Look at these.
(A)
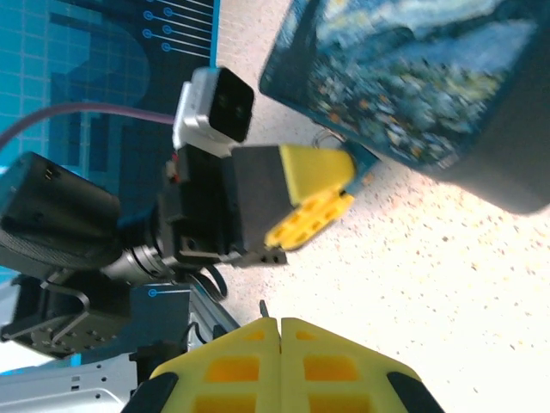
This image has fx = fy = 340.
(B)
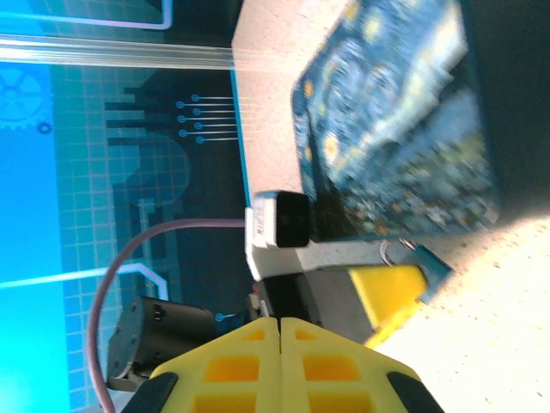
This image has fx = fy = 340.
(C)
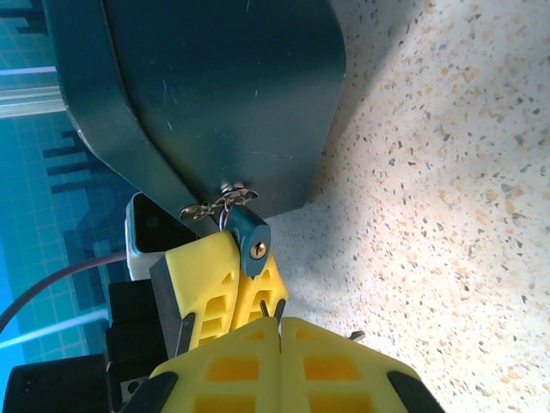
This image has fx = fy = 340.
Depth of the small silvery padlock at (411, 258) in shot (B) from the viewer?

The depth is 19.2 centimetres.

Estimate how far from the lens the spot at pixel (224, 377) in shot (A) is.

Close to 7.4 centimetres.

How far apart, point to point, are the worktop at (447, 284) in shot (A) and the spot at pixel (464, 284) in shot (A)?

Close to 1.2 centimetres.

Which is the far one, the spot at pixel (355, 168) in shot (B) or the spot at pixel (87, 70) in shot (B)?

Looks like the spot at pixel (87, 70) in shot (B).

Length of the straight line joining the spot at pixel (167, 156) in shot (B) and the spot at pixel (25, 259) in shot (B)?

That's roughly 36.2 centimetres.

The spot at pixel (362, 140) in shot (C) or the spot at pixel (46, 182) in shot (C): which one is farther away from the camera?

The spot at pixel (46, 182) in shot (C) is more distant.

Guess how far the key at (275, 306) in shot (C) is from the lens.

Close to 17.0 centimetres.

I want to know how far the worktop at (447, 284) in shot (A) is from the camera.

Maybe 20.8 centimetres.

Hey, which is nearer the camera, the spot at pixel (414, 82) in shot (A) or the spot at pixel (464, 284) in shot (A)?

That would be the spot at pixel (414, 82) in shot (A).

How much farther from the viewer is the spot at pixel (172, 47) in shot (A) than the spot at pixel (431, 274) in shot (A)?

The spot at pixel (172, 47) in shot (A) sits 50.2 centimetres further back.

